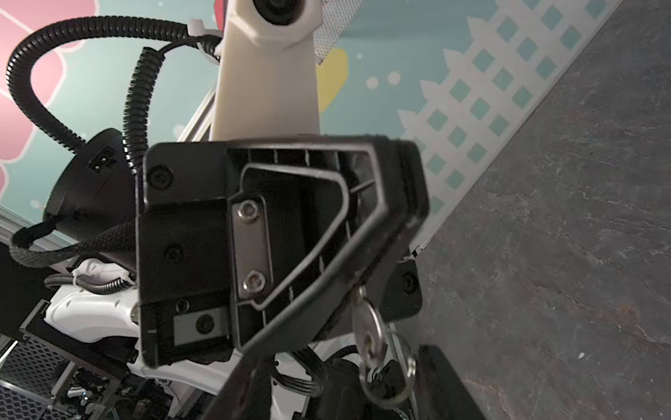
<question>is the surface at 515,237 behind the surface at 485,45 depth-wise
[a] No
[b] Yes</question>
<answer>a</answer>
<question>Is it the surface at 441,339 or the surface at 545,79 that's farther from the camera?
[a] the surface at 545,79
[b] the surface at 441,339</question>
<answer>a</answer>
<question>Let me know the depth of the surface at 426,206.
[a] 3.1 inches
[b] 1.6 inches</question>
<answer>a</answer>
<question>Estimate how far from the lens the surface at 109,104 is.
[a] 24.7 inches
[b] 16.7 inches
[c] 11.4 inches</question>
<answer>a</answer>
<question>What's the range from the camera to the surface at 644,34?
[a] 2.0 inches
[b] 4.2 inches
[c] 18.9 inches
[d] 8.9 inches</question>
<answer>c</answer>
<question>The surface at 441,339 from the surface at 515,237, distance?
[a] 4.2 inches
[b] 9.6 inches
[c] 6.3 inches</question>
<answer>c</answer>
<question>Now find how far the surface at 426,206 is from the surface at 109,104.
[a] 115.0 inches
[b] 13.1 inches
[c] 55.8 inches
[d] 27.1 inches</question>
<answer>d</answer>
